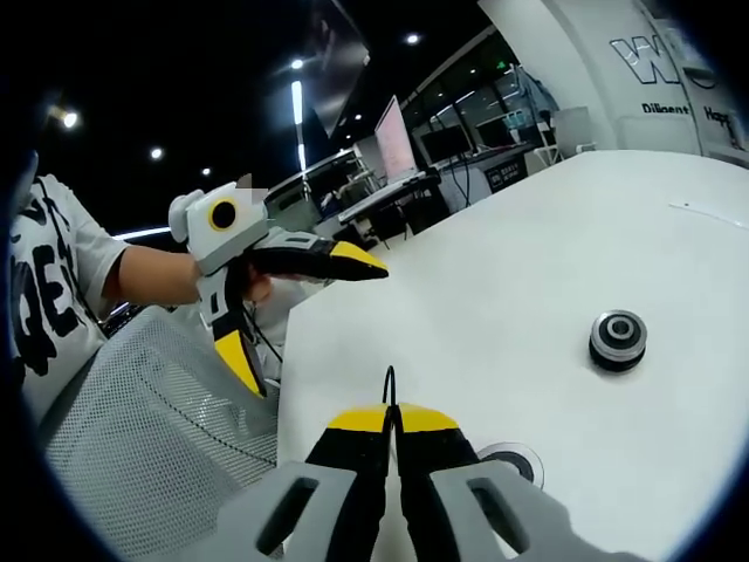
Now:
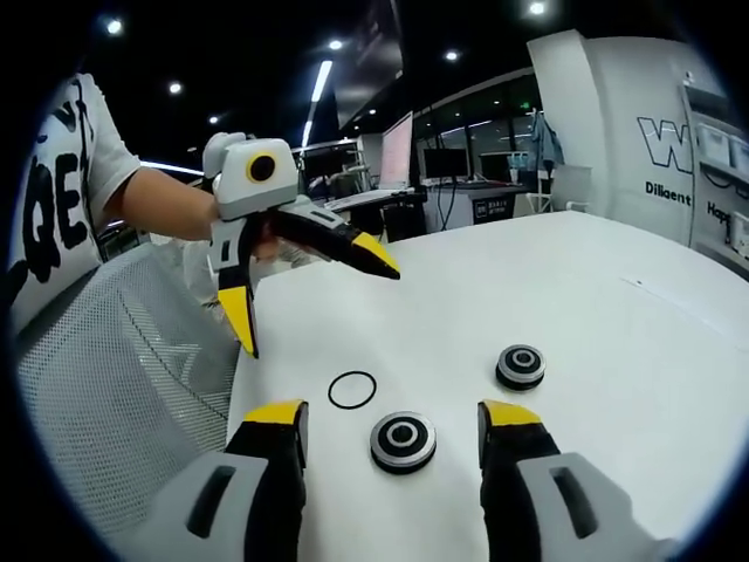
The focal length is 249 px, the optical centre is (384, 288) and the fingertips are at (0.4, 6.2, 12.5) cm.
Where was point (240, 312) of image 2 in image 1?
[239, 357]
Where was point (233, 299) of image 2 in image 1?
[229, 346]
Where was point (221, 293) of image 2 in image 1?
[218, 344]
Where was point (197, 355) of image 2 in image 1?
[229, 409]
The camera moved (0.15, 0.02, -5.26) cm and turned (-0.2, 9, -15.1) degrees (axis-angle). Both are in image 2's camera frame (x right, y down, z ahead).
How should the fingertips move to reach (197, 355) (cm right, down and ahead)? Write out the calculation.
In image 1: (229, 409)
Lens distortion: large, but it has little effect on this depth
Corrected for the turn = (229, 409) rotated by (0.2, -9, 15.1) degrees = (138, 368)
Shift in x = 138 − 197 = -59 px
Pixels from centre = 138 − 384 = -246 px
Depth = (focal length × move right − pixels from centre × move ahead) ÷ shift = (249 × 0.15 − (-246) × (-5.26)) ÷ (-59) = (37.35 − 1293.96) ÷ (-59) = -1256.61 ÷ (-59) = 21.3 cm
Right of the camera ≈ -21.0 cm
Down from the camera ≈ 7.5 cm
From the fingertips = (right, down, depth) − fingertips = (-21.0, 7.5, 21.3) − (0.4, 6.2, 12.5) = (-21.4, 1.3, 8.8) cm
Would the fingertips close on that exact spot? no
